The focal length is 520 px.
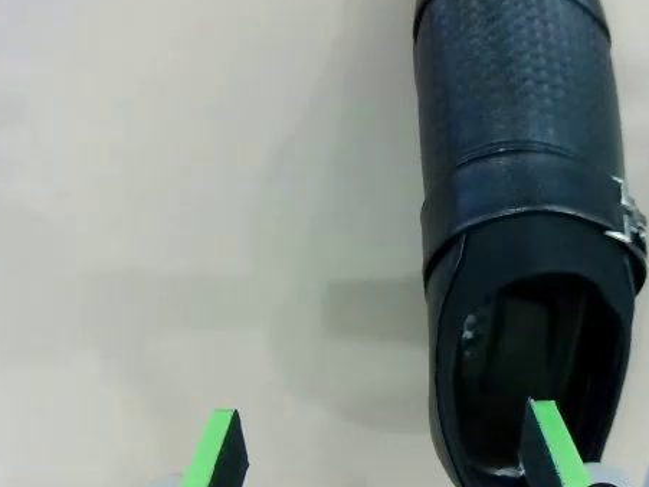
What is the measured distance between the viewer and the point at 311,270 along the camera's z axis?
249 mm

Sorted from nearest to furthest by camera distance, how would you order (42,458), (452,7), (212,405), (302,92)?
(452,7) → (302,92) → (212,405) → (42,458)

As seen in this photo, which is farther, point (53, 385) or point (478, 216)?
point (53, 385)

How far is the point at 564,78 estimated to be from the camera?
0.159 m

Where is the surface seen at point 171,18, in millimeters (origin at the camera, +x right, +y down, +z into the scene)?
(-76, -109, 233)

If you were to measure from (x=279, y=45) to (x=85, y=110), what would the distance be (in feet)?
0.353

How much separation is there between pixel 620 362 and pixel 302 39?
18.7cm

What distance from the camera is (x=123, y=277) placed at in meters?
0.264

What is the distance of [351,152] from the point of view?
0.235m

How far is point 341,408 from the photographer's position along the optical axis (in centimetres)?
26.3

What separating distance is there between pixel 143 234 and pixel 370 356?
131 millimetres

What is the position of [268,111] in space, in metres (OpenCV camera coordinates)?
(-0.026, -0.061, 0.236)

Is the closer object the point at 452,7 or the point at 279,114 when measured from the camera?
the point at 452,7

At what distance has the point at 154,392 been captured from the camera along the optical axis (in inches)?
10.91

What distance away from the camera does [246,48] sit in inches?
9.11

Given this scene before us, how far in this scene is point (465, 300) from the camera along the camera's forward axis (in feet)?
0.476

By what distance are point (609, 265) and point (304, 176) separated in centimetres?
14.3

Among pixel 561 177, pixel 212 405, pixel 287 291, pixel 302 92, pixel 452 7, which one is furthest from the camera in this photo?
pixel 212 405

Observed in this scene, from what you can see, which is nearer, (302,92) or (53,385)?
(302,92)

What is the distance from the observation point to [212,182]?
0.810ft

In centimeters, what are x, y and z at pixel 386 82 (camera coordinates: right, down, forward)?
(2.7, -7.2, 22.6)

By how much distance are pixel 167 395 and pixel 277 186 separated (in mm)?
133

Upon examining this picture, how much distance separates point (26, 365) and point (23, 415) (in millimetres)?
42
